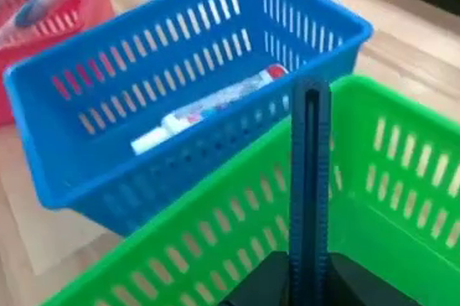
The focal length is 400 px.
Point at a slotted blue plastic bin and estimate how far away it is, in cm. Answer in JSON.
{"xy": [238, 22], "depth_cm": 25.0}
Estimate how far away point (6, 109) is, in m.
0.261
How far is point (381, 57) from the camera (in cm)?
24.9
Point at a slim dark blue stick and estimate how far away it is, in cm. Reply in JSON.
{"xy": [310, 92], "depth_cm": 10.1}
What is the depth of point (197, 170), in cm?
17.8
